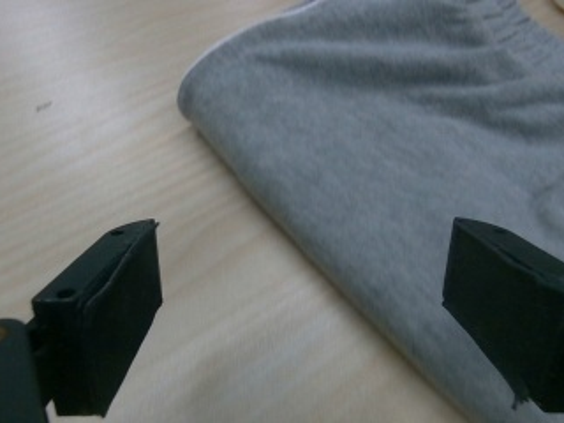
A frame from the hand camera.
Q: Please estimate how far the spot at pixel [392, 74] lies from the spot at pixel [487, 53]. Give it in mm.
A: 58 mm.
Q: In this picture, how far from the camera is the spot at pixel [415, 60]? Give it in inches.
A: 7.4 in.
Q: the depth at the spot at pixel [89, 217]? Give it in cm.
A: 16.8 cm.
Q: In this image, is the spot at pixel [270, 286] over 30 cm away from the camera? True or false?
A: False.
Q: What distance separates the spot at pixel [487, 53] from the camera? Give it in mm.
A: 198 mm.
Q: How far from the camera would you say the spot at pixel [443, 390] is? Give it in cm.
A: 12.7 cm.
